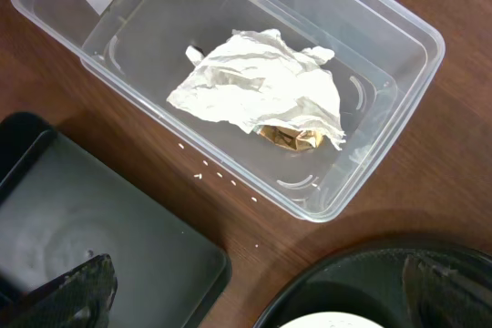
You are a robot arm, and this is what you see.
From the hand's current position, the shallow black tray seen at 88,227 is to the left.
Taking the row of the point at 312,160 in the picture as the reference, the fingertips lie below it.
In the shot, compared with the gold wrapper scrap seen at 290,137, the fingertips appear lower.
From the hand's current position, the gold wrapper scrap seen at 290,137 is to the right.
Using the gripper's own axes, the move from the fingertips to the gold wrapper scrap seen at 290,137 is 1.1 inches to the right, 1.4 inches down and 8.3 inches forward.
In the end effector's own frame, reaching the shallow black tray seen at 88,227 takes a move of 7.3 inches to the left, 5.0 inches down and 7.2 inches forward.
